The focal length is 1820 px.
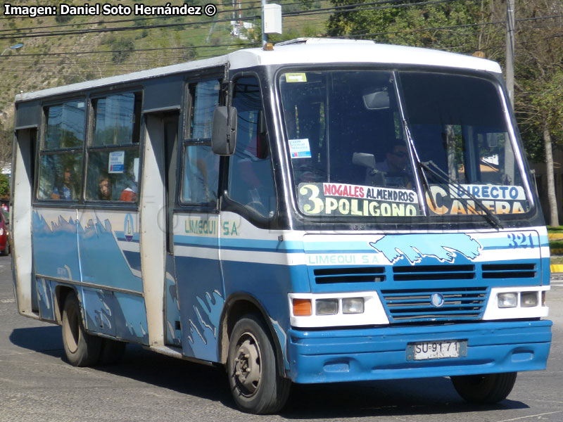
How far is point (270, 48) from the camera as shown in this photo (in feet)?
45.0

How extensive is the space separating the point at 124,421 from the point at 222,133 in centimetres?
223

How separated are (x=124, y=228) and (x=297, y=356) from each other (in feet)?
17.0

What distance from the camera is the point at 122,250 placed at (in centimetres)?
1729

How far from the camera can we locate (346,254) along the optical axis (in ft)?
41.5

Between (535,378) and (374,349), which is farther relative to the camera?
(535,378)

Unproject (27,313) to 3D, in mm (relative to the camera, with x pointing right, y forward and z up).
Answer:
(-3053, 21848, -1229)

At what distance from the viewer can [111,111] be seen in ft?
59.7

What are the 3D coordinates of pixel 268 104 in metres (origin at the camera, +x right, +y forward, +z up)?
(-0.09, 13.28, 0.78)

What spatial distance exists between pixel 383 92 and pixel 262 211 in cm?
143

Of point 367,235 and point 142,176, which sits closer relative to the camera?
point 367,235

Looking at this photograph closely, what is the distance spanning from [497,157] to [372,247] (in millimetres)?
1996

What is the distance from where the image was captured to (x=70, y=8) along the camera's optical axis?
4922cm

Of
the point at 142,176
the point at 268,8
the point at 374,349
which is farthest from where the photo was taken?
the point at 268,8

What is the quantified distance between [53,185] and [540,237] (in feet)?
26.5

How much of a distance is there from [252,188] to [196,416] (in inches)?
69.8

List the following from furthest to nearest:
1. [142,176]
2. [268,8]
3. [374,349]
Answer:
[268,8] → [142,176] → [374,349]

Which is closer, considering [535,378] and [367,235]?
[367,235]

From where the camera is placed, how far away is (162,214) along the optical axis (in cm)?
1650

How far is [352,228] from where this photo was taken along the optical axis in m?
12.9

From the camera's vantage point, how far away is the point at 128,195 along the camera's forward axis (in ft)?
56.6

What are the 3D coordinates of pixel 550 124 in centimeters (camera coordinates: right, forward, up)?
(840, 5678, 271)

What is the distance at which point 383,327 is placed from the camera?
12.8m
